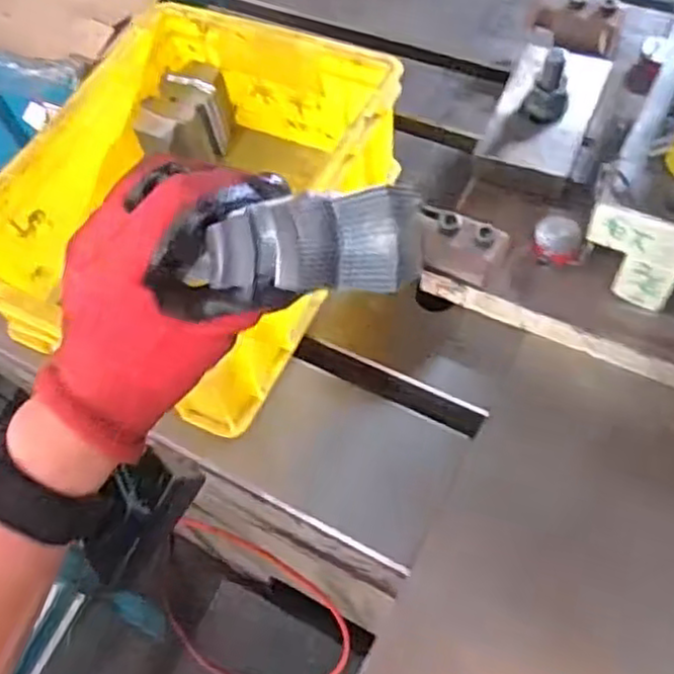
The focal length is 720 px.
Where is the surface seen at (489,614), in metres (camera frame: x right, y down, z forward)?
(0.106, 0.194, 0.503)

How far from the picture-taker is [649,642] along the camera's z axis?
0.495m

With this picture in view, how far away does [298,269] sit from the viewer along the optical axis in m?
0.285

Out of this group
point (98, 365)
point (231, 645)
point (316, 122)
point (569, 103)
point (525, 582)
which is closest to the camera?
point (98, 365)

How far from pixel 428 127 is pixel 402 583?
0.479 meters

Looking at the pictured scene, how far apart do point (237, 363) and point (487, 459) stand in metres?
0.219

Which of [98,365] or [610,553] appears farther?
[610,553]

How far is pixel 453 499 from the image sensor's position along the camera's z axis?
550 mm

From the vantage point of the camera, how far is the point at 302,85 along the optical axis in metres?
0.702

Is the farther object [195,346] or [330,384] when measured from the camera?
[330,384]

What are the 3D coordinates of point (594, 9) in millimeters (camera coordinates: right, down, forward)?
(271, -345, 757)

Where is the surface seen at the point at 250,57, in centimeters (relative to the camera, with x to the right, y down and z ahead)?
(-8.5, -27.4, 70.0)

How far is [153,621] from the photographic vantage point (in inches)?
51.96

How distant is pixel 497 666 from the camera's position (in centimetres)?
48.4

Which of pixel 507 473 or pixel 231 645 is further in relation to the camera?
pixel 231 645

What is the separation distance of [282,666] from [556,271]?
1113mm

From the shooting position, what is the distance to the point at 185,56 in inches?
29.31

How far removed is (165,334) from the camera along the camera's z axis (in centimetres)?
30.3

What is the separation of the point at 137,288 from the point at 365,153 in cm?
37.3

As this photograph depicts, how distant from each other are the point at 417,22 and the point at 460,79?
0.784 feet

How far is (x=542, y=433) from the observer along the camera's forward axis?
1.836 feet

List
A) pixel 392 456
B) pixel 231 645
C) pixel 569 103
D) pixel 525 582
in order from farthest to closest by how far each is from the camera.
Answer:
pixel 231 645, pixel 569 103, pixel 392 456, pixel 525 582

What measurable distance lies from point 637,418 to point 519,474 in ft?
0.329
